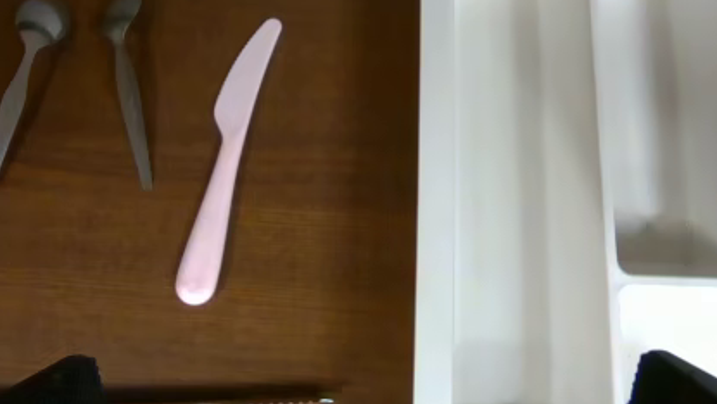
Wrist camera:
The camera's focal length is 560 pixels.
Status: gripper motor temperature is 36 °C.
Looking at this photo, what's the depth of the point at 220,12? Roughly is fine. Write numbers in words.
thirty-four centimetres

Estimate depth: the pink knife at 227,157. Roughly is fine. Write numbers in words.
thirty-two centimetres

distance camera the point at 104,180
Roughly is fine. Write numbers in words.
thirty-two centimetres

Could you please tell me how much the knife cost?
Sorry, the photo can't show that.

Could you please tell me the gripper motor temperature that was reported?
The reported gripper motor temperature is 36 °C.

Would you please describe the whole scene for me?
A pink knife and two metal spoons lie on a brown wooden surface. To their right is a white tray divided into compartments, and dark gripper tips show at the lower corners of the view.

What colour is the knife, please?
The knife is light pink.

